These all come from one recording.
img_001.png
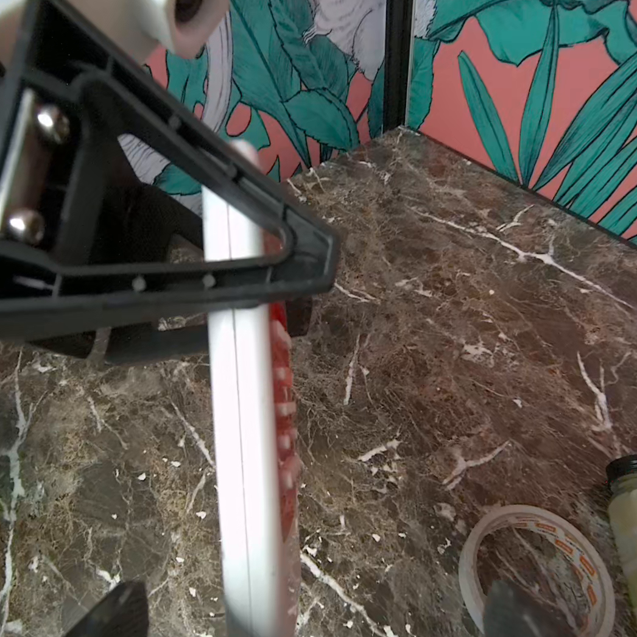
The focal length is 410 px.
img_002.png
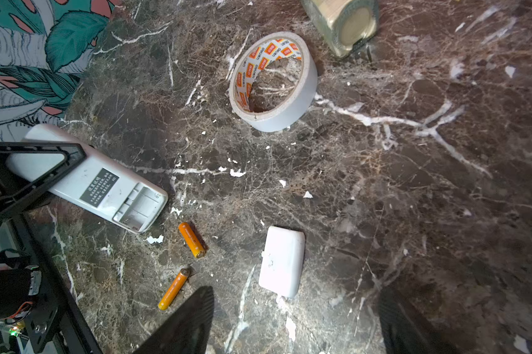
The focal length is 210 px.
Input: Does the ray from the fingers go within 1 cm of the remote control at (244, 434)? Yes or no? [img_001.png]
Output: no
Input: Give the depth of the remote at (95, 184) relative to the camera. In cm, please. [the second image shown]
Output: approx. 22.1 cm
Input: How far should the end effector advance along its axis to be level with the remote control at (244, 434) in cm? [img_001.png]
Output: approx. 2.6 cm
